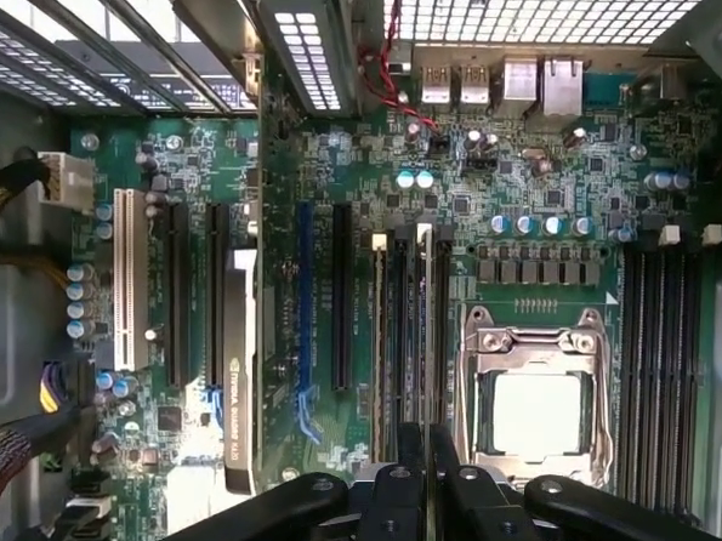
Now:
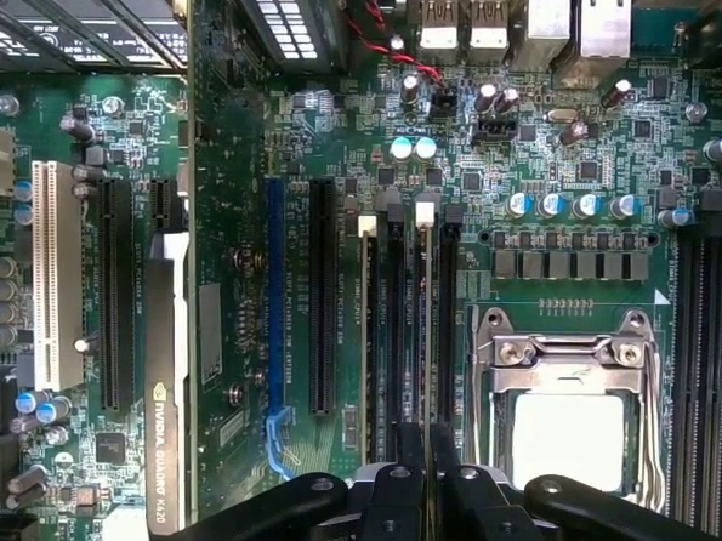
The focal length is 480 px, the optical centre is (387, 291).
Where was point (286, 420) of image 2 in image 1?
[313, 395]
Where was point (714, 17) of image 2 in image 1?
[650, 79]
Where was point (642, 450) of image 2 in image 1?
[595, 420]
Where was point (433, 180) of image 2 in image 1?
[431, 204]
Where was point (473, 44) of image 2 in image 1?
[463, 99]
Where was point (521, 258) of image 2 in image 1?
[500, 267]
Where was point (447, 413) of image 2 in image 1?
[440, 389]
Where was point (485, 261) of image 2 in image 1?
[472, 269]
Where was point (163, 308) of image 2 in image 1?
[236, 305]
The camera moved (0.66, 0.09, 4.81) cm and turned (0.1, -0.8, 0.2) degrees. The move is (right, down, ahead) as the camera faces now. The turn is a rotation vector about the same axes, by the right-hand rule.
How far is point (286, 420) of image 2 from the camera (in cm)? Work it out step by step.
In image 1: (313, 395)
Lens distortion: small
Without the rotation = (313, 395) rotated by (-0.1, 0.8, -0.2) degrees = (320, 396)
Shift in x = 320 - 286 = 34 px
Pixels from centre = 320 - 387 = -67 px
Depth = (focal length * move right - pixels from centre * move ahead) / shift = (480 * 0.66 - (-67) * 4.81) / 34 = (316.8 - (-322.27)) / 34 = 639.07 / 34 = 18.8 cm
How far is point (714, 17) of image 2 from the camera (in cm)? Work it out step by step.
In image 1: (650, 79)
Lens distortion: small
Without the rotation = (650, 79) rotated by (-0.1, 0.8, -0.2) degrees = (658, 77)
Shift in y = 77 - 17 = 60 px
Pixels from centre = 77 - 291 = -214 px
Depth = (focal length * move down - pixels from centre * move ahead) / shift = (480 * 0.09 - (-214) * 4.81) / 60 = (43.2 - (-1029.34)) / 60 = 1072.54 / 60 = 17.9 cm
